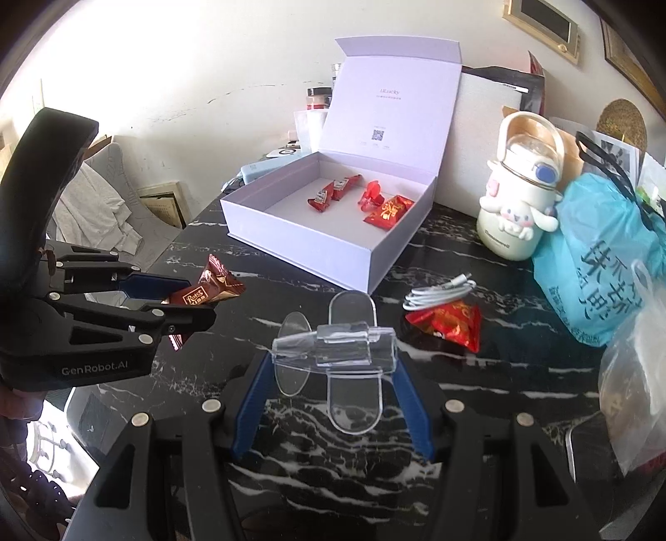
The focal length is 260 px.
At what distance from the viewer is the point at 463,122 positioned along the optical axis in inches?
11.66

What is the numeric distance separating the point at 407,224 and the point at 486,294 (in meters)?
0.12

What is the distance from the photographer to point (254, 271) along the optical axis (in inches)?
11.51

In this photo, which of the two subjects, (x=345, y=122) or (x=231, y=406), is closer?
(x=231, y=406)

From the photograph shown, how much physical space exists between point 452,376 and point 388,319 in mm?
81

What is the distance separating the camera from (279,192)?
0.39 metres

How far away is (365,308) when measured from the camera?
0.14m

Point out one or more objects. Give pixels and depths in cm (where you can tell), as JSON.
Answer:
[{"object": "blue plastic bag", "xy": [603, 266]}, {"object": "clear plastic toy plane", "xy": [333, 346]}, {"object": "packet", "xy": [204, 289], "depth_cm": 16.7}, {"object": "coiled white cable", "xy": [441, 294]}, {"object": "cream cartoon-dog bottle", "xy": [516, 208], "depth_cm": 22.3}, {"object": "black marble table", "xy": [333, 454], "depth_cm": 15.7}]

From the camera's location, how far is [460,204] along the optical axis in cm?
35.8

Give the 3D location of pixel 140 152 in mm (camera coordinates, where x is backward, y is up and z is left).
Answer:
(-714, 552, 776)

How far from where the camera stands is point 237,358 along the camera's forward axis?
214mm

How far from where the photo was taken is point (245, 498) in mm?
130

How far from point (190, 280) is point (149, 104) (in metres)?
0.86

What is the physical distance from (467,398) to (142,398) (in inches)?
11.65

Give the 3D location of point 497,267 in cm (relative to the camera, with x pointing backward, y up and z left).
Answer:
(-28.4, 2.7, -21.7)

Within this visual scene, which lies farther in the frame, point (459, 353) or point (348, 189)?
point (348, 189)

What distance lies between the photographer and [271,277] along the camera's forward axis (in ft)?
0.93

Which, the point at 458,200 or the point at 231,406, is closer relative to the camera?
the point at 231,406
